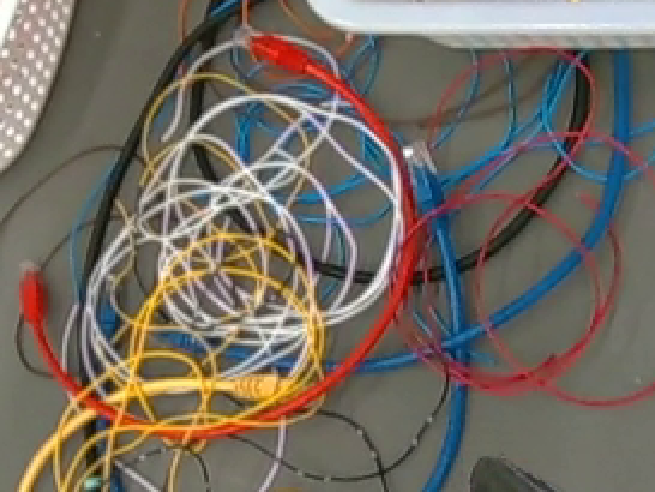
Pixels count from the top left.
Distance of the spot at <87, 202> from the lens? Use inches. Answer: Looks like 22.0 in.
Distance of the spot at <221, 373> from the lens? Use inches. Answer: Looks like 19.2 in.
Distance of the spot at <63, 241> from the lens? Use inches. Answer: Looks like 21.9 in.
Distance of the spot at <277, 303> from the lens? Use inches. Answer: Looks like 19.4 in.
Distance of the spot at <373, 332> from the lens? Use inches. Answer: Looks like 18.0 in.
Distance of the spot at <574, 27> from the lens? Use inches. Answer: Looks like 15.2 in.
